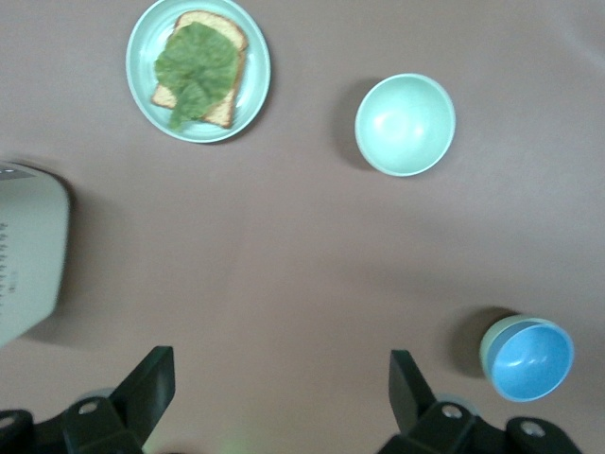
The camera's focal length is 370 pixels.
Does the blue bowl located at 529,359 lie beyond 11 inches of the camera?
Yes.
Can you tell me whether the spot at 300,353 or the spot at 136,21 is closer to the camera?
spot at 136,21
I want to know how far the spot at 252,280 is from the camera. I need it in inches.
23.6
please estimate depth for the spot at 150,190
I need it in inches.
22.4
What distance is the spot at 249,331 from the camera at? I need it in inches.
24.4
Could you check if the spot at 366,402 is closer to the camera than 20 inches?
No.
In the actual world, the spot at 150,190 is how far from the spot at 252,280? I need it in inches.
8.4
